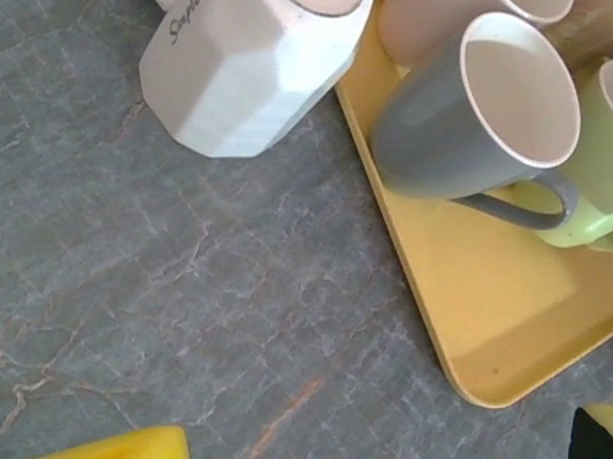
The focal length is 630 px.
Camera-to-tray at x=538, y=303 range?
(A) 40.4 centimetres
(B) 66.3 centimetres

A

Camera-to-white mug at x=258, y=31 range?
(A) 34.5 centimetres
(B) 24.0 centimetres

B

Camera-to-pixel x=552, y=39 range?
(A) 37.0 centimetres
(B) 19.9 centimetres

A

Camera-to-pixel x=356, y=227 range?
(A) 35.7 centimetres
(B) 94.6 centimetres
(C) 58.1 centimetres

A

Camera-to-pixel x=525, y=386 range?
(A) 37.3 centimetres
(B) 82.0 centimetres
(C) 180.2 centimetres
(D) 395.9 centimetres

A

